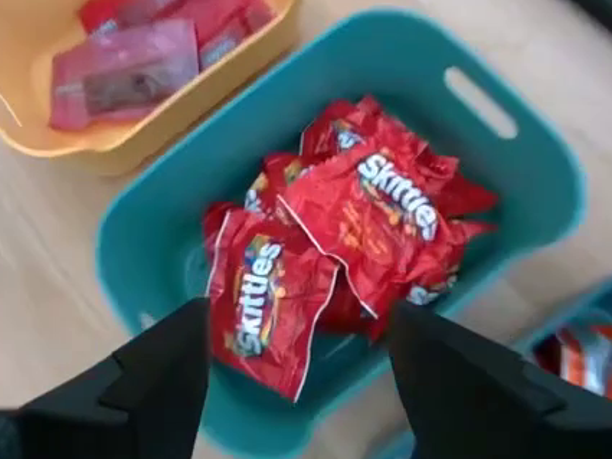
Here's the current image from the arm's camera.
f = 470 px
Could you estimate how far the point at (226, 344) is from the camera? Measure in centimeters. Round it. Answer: 24 cm
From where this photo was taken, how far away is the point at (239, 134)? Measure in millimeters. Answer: 246 mm
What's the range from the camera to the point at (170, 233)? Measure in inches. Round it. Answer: 10 in
